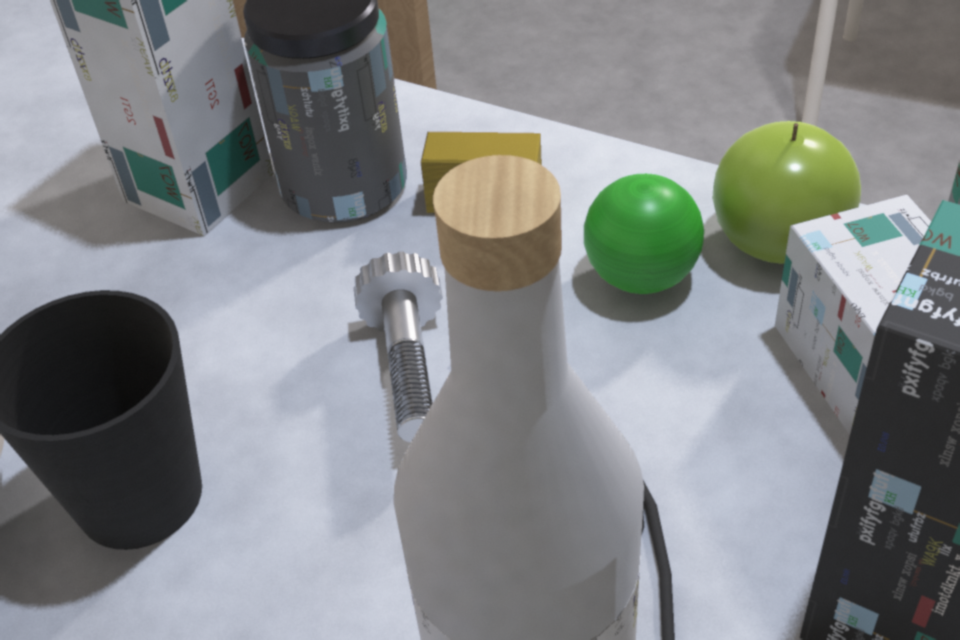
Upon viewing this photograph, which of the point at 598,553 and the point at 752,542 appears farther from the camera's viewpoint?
the point at 752,542

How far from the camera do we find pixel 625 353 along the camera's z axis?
648mm

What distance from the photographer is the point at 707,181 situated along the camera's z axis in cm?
74.4

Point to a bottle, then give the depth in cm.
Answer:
(515, 438), 31.8 cm

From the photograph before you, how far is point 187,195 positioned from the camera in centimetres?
71.7

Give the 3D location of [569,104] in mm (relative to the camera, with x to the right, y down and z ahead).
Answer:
(179, -430, 2387)

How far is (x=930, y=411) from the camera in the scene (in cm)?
39.4

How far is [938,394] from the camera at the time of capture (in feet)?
1.271

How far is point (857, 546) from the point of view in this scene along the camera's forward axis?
46.1 centimetres

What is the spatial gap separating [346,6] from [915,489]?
40.3 centimetres

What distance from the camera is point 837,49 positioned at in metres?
2.458

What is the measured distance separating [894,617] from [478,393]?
255mm

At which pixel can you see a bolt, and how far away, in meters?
[400,310], 0.635 meters

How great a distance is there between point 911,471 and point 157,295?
17.73 inches

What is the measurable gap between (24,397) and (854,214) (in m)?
0.414

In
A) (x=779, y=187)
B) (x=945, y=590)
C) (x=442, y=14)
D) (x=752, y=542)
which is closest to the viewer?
(x=945, y=590)

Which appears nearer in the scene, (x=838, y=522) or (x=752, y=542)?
(x=838, y=522)

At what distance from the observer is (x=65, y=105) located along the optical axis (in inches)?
33.35

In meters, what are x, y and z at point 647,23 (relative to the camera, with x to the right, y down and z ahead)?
(0.360, -0.637, 2.571)
